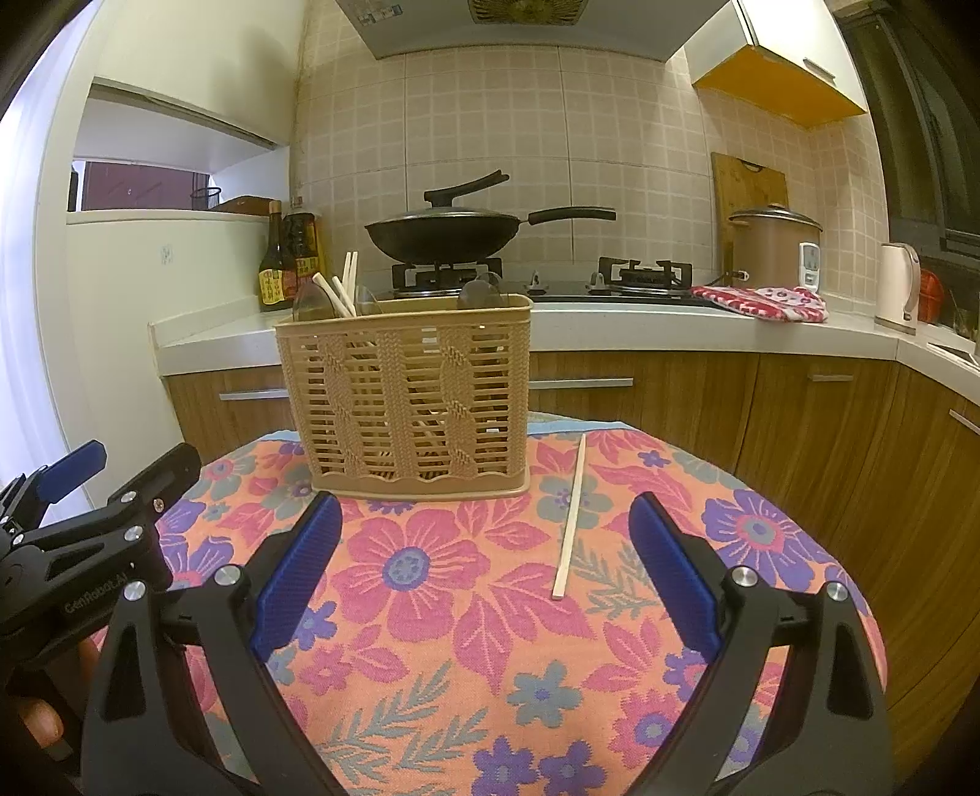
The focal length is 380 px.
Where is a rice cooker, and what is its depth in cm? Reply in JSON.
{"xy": [775, 245], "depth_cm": 64.5}
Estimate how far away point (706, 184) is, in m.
0.861
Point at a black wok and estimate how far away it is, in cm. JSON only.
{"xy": [451, 230], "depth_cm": 60.5}
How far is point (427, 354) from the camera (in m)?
0.242
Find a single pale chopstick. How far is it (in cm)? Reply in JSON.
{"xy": [570, 518], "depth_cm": 25.4}
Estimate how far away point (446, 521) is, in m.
0.260
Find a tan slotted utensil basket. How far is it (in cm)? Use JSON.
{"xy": [408, 395], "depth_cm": 25.3}
